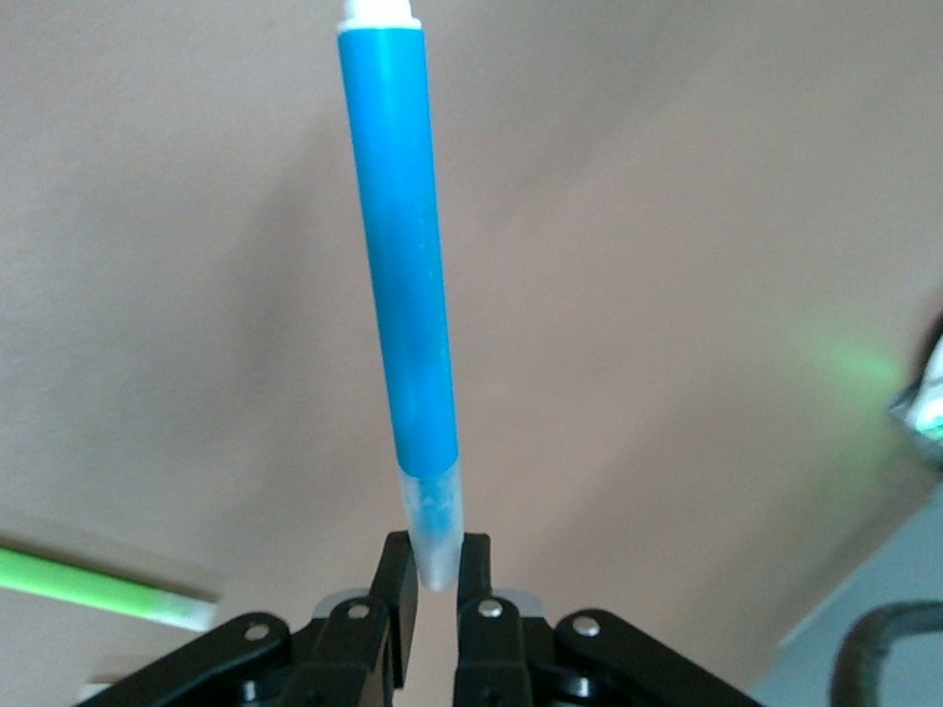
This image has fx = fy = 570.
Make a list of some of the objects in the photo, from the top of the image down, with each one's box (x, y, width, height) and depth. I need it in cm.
clear plastic object: [401, 462, 63, 129]; 13.7 cm
green marker: [0, 548, 215, 82]; 27.8 cm

